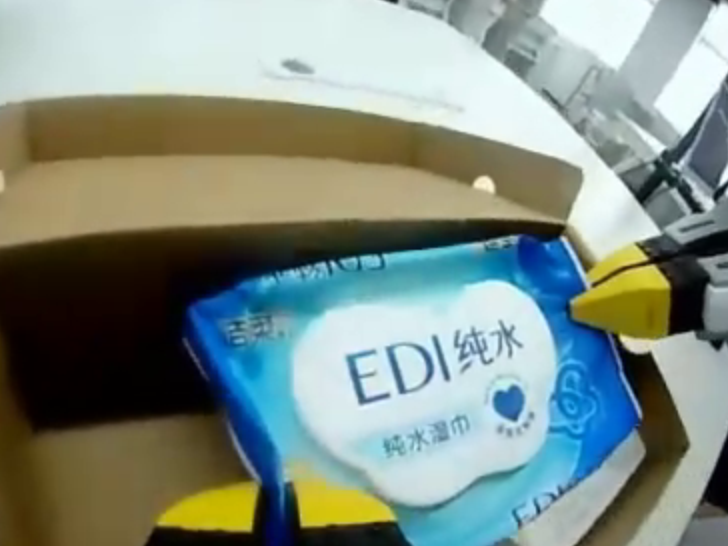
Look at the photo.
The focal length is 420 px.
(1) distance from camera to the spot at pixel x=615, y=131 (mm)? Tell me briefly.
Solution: 2087 millimeters, roughly.
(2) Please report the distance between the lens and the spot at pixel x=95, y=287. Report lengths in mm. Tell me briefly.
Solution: Somewhere near 113 millimeters.
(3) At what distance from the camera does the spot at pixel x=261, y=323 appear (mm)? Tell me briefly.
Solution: About 130 millimeters from the camera.
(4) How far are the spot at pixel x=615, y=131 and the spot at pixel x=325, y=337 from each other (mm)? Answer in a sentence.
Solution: That's roughly 2627 millimeters.
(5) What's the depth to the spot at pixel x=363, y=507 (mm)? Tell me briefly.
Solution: Roughly 88 millimeters.
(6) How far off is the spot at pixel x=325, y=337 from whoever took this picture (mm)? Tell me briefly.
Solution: Depth: 135 millimeters.
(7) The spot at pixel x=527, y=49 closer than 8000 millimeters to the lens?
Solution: Yes.
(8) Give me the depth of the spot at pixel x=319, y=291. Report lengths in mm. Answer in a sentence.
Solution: That's 142 millimeters.
